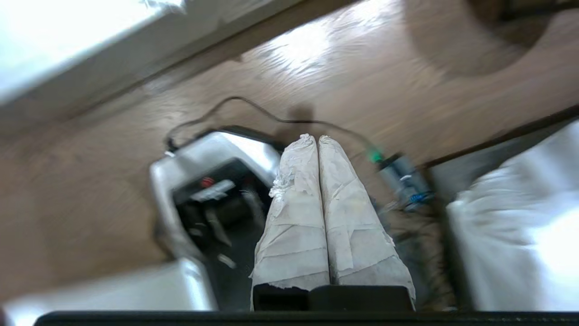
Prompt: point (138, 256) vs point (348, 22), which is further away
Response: point (138, 256)

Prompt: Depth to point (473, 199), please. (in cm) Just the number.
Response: 77.2

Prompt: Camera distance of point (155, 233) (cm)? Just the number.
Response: 123.5

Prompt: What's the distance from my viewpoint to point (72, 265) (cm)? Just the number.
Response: 131.8

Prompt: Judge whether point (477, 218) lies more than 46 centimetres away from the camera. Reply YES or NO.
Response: YES.

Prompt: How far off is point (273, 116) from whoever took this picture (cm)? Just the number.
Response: 106.2

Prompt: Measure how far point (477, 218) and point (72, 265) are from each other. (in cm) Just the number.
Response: 162.0

